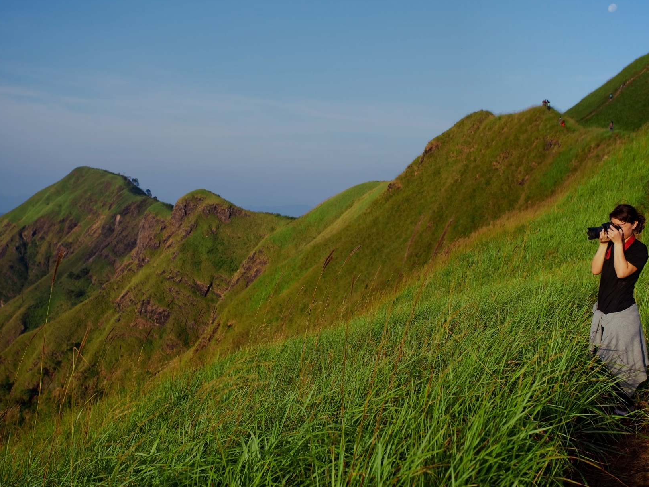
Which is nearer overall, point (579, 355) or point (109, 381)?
point (579, 355)

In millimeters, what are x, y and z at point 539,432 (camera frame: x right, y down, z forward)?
(1872, 1643, 3564)

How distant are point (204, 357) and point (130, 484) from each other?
633cm

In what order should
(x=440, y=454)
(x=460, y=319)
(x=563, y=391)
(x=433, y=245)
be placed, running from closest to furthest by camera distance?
(x=440, y=454) → (x=563, y=391) → (x=460, y=319) → (x=433, y=245)

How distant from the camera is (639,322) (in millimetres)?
4474

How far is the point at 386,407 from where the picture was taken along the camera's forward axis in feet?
11.8

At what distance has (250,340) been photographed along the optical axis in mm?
7256

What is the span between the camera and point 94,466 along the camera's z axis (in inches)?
151

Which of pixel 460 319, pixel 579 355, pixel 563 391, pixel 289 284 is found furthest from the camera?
pixel 289 284

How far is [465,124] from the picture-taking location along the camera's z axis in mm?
47050

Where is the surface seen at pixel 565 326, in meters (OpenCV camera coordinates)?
(3.06, 1.06, 5.18)

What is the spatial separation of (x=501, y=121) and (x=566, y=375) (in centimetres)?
4145

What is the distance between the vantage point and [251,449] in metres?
3.16

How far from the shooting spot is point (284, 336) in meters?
7.67

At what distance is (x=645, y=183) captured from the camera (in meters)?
13.8

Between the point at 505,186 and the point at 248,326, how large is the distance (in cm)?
2573

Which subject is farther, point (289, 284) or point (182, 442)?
point (289, 284)

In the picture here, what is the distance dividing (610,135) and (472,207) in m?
11.1

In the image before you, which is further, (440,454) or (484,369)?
(484,369)

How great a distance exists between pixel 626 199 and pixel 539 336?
11.7 meters

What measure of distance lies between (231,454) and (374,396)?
4.44ft

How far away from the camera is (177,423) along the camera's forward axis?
478 centimetres

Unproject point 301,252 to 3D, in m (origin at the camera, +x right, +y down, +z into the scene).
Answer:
(-3.01, 1.23, 56.10)
